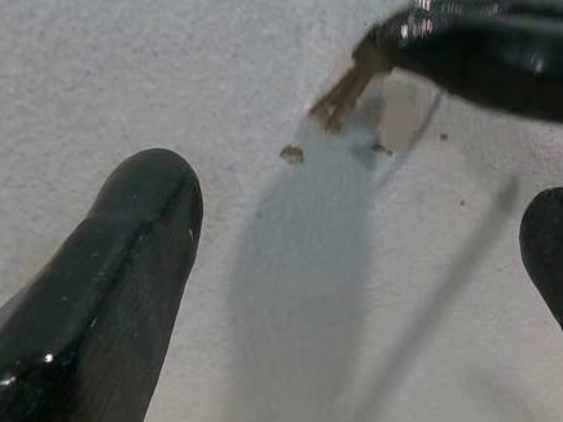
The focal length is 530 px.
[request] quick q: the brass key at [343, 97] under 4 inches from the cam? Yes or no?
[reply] No
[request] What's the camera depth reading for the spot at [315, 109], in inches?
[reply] 6.7 inches
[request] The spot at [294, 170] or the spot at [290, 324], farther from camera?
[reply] The spot at [290, 324]
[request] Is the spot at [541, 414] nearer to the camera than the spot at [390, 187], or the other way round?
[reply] The spot at [390, 187]
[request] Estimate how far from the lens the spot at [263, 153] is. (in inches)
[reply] 6.9 inches
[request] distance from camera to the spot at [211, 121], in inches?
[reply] 6.5 inches
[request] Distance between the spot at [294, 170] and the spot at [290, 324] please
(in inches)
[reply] 2.7 inches
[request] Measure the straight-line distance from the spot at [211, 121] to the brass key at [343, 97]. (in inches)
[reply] 1.7 inches
